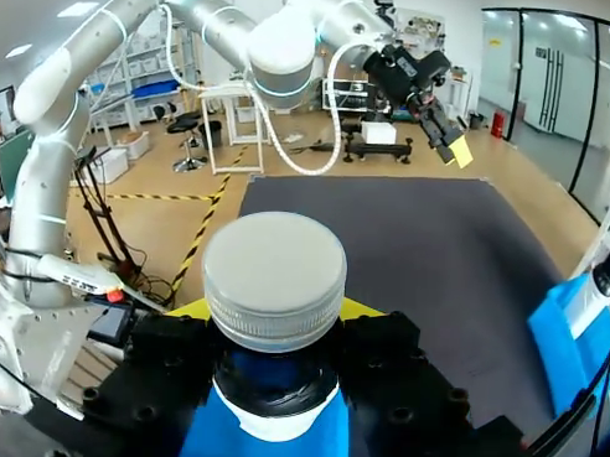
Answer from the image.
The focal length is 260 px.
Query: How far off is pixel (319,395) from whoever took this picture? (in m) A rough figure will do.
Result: 0.09 m
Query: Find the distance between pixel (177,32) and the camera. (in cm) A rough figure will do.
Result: 262 cm
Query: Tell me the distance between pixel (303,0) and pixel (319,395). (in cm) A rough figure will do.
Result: 44 cm
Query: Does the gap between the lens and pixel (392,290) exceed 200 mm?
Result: yes
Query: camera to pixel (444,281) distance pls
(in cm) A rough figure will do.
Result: 38 cm
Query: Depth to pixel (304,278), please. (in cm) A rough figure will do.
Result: 7 cm
